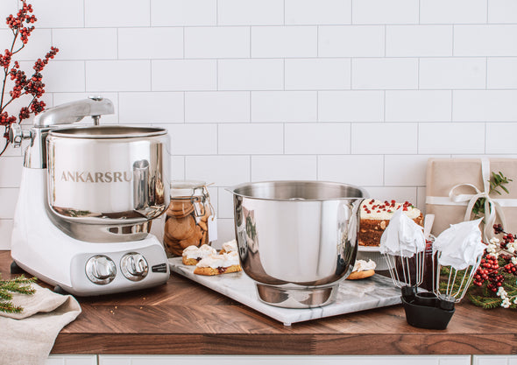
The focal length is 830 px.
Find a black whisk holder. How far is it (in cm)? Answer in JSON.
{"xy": [427, 310], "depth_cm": 136.9}
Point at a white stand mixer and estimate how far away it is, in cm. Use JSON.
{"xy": [64, 247], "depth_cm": 153.2}
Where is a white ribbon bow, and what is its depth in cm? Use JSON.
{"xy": [478, 194], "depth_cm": 183.2}
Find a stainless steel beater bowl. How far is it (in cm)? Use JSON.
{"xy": [296, 239], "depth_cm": 137.7}
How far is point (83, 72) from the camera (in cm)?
191.4
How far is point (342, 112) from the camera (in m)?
1.92
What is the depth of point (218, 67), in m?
1.91
